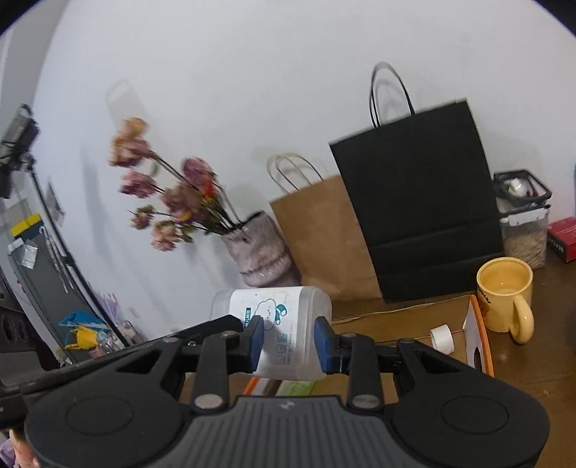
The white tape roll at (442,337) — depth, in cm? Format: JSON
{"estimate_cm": 32.0}
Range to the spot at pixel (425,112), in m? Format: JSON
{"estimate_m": 0.323}
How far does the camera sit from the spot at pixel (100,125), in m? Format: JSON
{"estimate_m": 0.798}
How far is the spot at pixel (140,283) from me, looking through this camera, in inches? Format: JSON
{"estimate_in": 49.3}
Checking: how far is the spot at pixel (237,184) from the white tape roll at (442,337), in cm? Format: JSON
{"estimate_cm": 58.4}
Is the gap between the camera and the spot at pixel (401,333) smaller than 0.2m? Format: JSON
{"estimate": false}
